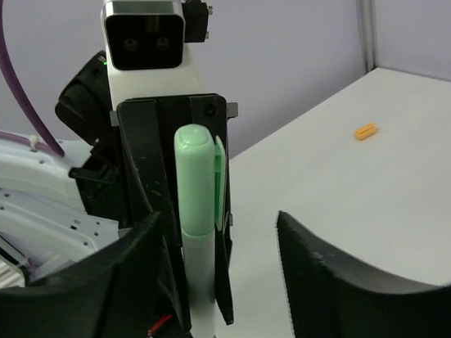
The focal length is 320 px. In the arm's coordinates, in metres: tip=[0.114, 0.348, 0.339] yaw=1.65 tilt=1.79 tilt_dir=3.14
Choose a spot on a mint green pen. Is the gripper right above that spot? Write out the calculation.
Mint green pen: at (200, 157)
Spot straight below the gripper: (222, 227)
Gap right in the image ≈ 0.010 m (measured in the arm's xy plane; from this camera angle, the point appears left of the landing spot)
Gap up in the image ≈ -0.015 m (measured in the arm's xy plane; from this camera angle, the point appears above the landing spot)
Image right, in the arm's axes = (cos(yaw), sin(yaw)) = (cos(1.65), sin(1.65)) = (-0.079, 0.997)
Image up, in the arm's axes = (-sin(yaw), cos(yaw)) = (-0.997, -0.079)
Move = gap right · image right + gap up · image up = 0.010 · (-0.079, 0.997) + (-0.015) · (-0.997, -0.079) = (0.014, 0.011) m
Goal = tip + move = (0.114, 0.348) + (0.014, 0.011) = (0.128, 0.359) m
Length of the move = √(0.014² + 0.011²) = 0.018 m
Lined up (within 0.02 m)? 0.018 < 0.02, so yes
